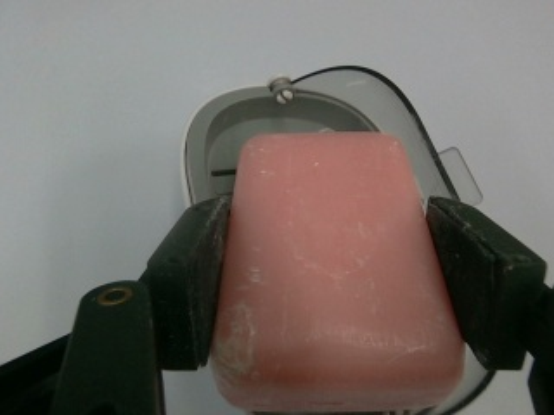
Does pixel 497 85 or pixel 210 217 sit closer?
pixel 210 217

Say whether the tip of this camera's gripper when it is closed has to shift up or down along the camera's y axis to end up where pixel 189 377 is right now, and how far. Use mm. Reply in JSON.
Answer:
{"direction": "down", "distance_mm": 60}

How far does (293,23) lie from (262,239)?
0.627 feet

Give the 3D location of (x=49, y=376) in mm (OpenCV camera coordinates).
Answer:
(-37, 28, 63)

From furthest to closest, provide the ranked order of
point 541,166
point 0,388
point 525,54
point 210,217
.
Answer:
point 525,54 → point 541,166 → point 210,217 → point 0,388

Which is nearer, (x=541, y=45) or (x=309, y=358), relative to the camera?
(x=309, y=358)

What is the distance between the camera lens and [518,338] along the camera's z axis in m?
0.064

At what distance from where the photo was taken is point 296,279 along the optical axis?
0.077m

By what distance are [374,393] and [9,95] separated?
0.228 metres

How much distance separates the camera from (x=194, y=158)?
0.118 m

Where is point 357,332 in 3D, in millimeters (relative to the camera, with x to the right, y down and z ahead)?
(15, 24, 71)

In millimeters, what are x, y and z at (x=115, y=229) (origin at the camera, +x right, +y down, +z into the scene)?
(-73, 10, 174)

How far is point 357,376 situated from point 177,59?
200mm

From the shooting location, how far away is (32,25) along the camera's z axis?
0.742 feet

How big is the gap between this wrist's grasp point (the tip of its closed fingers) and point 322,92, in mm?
60

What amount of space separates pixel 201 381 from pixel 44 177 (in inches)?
4.78

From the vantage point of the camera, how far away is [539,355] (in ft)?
0.197

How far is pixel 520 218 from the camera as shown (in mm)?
179

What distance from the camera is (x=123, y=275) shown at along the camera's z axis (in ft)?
0.542

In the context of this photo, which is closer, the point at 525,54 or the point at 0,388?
the point at 0,388

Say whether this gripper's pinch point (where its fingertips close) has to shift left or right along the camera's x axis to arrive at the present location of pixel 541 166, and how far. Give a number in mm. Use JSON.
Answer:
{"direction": "right", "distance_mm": 125}

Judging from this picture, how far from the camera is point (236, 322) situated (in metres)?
0.074

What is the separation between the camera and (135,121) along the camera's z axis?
19.8 centimetres

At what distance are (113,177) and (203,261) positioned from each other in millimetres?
133

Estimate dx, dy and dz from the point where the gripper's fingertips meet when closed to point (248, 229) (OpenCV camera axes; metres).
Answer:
(-0.021, -0.002, -0.026)

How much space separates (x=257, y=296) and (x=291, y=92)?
0.299 feet

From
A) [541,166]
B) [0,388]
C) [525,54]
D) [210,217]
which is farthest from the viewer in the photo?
[525,54]
